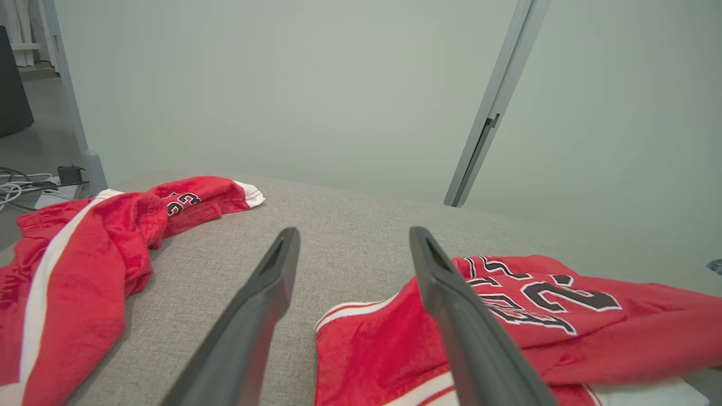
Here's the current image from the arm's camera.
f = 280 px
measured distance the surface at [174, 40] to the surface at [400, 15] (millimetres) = 481
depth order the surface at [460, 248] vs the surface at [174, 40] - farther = surface at [174, 40]
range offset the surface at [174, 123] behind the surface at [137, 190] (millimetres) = 290
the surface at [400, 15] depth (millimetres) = 563
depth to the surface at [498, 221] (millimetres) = 457
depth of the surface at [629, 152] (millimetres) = 718
